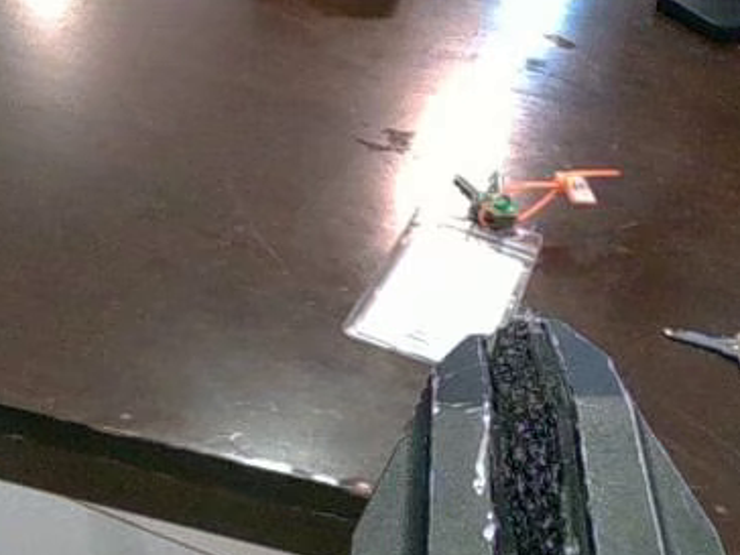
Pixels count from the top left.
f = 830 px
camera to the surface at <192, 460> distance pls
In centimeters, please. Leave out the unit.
28.5

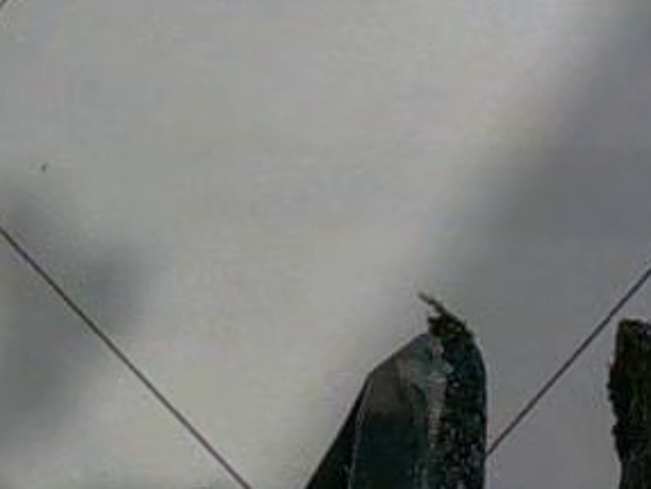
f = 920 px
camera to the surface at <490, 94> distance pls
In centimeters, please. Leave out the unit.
72.9

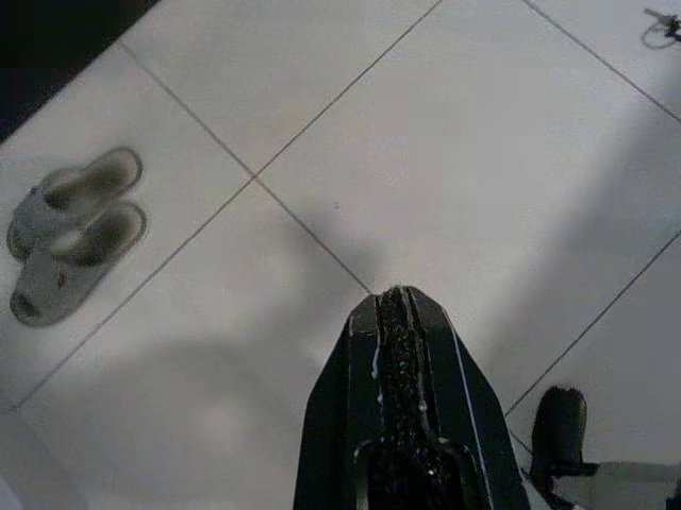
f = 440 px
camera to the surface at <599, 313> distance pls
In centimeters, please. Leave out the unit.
72.0

